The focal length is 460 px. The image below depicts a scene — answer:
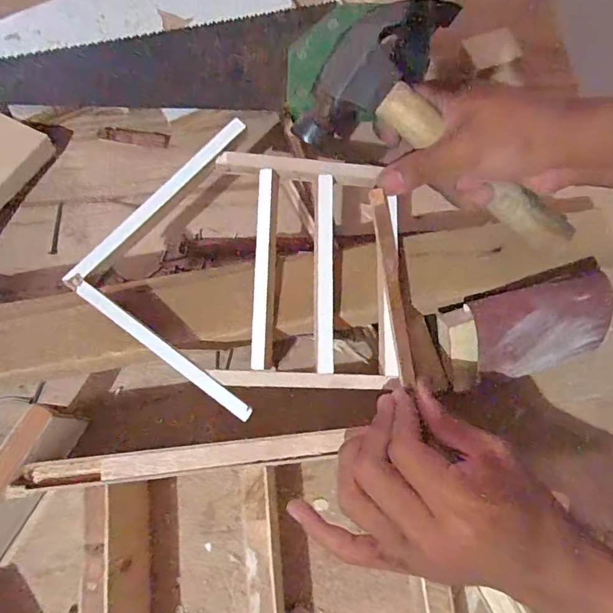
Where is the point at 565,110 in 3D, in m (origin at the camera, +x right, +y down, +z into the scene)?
(0.166, -0.125, 0.296)

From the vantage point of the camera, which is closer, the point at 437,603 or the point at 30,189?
the point at 437,603

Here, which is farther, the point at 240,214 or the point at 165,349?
the point at 240,214

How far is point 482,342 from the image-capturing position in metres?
0.324

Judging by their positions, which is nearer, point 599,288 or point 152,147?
point 599,288

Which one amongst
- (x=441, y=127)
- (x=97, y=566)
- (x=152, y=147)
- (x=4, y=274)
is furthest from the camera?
(x=152, y=147)

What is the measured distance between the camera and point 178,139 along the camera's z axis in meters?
0.427

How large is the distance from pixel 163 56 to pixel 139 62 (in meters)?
0.023

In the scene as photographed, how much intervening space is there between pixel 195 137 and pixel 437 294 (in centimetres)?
26.2

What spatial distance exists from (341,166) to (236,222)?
0.124m

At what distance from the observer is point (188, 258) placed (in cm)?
39.6

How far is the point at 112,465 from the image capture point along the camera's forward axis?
0.289 m

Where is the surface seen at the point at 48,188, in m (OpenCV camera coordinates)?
(-0.226, -0.104, 0.405)

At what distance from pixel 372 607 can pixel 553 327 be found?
23.4 cm

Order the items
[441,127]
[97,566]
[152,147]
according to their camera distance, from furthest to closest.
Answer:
1. [152,147]
2. [441,127]
3. [97,566]

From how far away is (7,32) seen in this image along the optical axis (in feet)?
1.415

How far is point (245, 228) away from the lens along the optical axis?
0.407 m

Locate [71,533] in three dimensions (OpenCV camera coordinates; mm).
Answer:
(-174, 168, 341)

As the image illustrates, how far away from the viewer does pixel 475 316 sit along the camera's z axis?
0.324 metres

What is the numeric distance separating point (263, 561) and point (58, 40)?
0.469 meters

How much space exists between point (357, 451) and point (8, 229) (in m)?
0.340

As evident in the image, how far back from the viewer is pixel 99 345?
0.301 m

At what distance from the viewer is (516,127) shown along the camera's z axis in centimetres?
29.9
